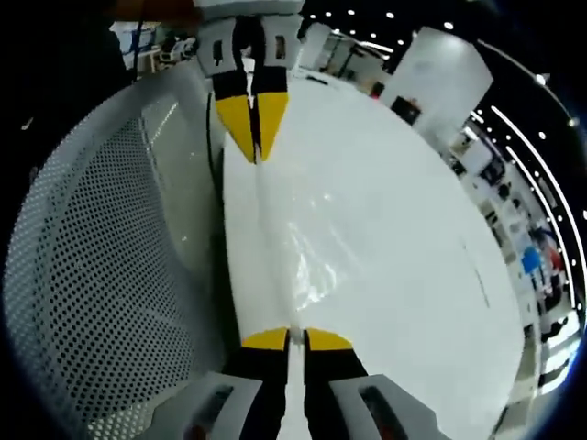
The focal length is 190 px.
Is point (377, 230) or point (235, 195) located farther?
point (377, 230)

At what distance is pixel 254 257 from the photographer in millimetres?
207

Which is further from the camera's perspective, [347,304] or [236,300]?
[347,304]

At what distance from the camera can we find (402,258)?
277 mm

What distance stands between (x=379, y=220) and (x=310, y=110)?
0.424 metres

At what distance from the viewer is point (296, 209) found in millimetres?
263

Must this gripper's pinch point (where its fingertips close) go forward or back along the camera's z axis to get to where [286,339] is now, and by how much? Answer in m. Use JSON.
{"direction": "back", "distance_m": 0.036}

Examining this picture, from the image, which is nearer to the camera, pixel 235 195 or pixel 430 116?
pixel 235 195

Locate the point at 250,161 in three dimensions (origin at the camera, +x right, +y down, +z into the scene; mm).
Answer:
(-28, -48, 120)

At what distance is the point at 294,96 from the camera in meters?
0.561

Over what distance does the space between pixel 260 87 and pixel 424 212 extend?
443mm

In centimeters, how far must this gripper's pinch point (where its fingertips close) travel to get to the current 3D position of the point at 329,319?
7.9

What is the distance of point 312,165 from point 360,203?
110mm

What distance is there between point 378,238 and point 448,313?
20.4 cm

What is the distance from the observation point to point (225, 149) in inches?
11.44

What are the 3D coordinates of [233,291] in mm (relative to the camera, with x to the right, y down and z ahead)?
(-59, 56, 180)

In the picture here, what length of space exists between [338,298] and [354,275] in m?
0.040

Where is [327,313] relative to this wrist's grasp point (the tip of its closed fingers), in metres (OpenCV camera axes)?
(0.025, 0.029, 0.068)

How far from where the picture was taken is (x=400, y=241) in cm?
29.8

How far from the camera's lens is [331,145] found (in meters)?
0.407

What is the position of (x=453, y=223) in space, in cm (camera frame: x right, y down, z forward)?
(47.6, -3.4, 43.6)

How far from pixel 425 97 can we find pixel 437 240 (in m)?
2.526

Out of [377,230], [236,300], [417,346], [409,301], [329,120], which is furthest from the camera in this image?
[329,120]

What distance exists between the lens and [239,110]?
102mm

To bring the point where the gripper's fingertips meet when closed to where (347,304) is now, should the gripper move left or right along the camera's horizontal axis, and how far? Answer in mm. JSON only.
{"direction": "right", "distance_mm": 50}

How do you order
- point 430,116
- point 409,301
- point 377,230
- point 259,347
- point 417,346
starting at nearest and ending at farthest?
point 259,347, point 417,346, point 409,301, point 377,230, point 430,116

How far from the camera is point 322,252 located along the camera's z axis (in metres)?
0.238
